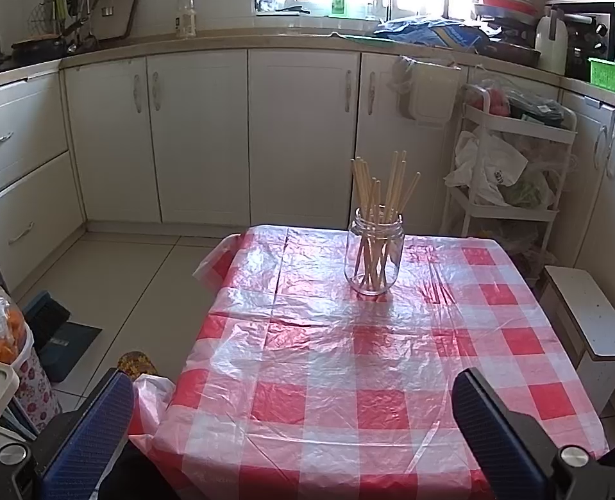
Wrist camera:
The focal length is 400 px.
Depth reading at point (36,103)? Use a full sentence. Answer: From the lens, point (36,103) is about 108.8cm away.
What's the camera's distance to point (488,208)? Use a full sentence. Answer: The z-distance from the camera to point (488,208) is 112.9cm.
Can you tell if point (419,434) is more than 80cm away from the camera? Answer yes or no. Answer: No.
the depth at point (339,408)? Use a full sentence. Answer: Point (339,408) appears at a camera distance of 39.6cm.
